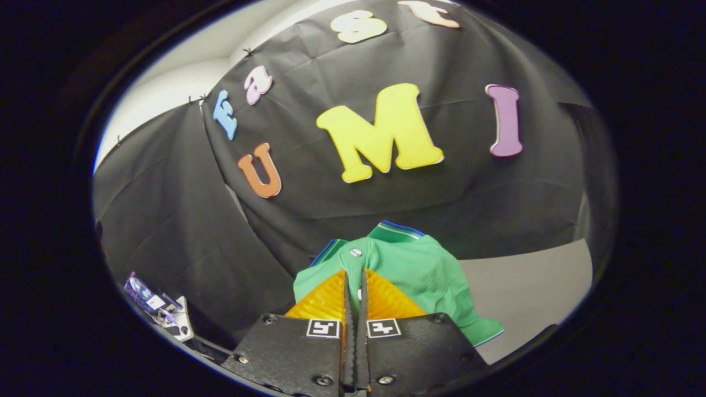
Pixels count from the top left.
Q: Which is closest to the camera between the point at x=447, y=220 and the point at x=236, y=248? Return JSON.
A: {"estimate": "point at x=447, y=220"}
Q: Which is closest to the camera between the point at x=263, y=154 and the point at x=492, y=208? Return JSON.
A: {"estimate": "point at x=492, y=208"}
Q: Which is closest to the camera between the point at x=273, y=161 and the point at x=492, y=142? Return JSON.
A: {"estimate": "point at x=492, y=142"}
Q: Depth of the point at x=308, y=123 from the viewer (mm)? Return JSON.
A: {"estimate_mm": 599}
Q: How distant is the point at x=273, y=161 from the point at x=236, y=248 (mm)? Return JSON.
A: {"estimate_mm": 728}
